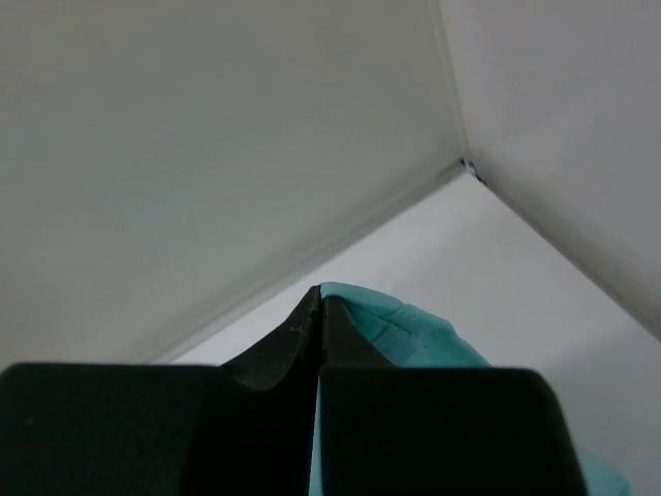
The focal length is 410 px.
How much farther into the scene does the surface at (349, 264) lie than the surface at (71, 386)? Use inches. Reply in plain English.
The additional distance from the camera to the surface at (349, 264), beyond the surface at (71, 386), is 23.6 inches.
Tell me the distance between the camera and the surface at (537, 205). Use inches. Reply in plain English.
The distance from the camera to the surface at (537, 205) comes out to 21.4 inches.
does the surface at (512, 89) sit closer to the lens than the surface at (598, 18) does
Nope.
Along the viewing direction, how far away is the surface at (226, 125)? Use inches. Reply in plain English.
From where the picture was taken, the surface at (226, 125) is about 18.7 inches away.
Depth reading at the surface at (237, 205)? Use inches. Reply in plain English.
From the lens, the surface at (237, 205) is about 21.8 inches away.
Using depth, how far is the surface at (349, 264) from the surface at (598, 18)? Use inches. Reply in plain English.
A straight line from the surface at (349, 264) to the surface at (598, 18) would be 16.9 inches long.
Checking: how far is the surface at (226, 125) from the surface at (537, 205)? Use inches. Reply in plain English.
The segment joining the surface at (226, 125) and the surface at (537, 205) has a length of 16.3 inches.
